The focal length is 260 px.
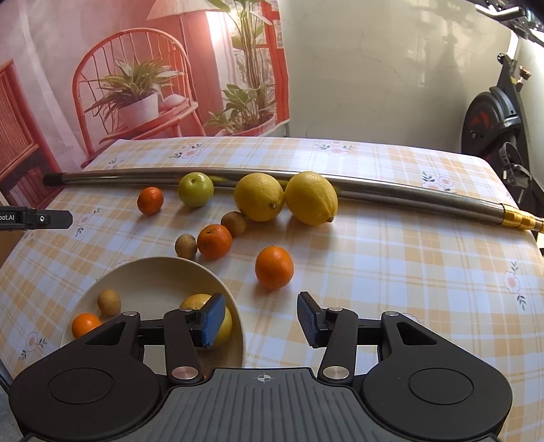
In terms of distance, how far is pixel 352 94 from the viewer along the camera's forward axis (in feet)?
3.910

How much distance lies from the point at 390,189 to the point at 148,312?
1.016ft

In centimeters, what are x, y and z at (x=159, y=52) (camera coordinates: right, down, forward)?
(-35.6, -55.6, 64.4)

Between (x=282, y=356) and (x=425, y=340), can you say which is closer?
(x=425, y=340)

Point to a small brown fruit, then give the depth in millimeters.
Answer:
[109, 301], 211 millimeters

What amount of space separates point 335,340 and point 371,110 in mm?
1419

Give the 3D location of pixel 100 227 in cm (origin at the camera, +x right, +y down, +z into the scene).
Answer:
(-26.7, 0.7, 33.8)

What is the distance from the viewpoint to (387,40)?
3.094 ft

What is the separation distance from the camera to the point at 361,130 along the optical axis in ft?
4.320

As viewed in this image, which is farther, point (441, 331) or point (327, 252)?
point (327, 252)

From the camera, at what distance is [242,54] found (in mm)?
871

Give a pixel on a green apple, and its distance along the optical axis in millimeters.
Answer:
(195, 189), 316 millimeters

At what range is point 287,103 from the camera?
1.196m

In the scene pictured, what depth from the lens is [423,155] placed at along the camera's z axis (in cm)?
40.0

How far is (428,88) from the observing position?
103.9cm

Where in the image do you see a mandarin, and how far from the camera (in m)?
[274, 267], 0.227 m

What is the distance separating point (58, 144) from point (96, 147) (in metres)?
0.132

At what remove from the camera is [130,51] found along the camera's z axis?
1.874 ft

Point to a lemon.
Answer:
(203,301)

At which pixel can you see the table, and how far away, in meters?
(392, 272), 0.238 meters

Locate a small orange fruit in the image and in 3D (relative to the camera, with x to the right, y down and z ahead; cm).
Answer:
(150, 200), at (-16.6, -3.0, 32.3)

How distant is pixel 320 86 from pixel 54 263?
1.334 meters

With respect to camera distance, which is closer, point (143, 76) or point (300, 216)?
point (300, 216)
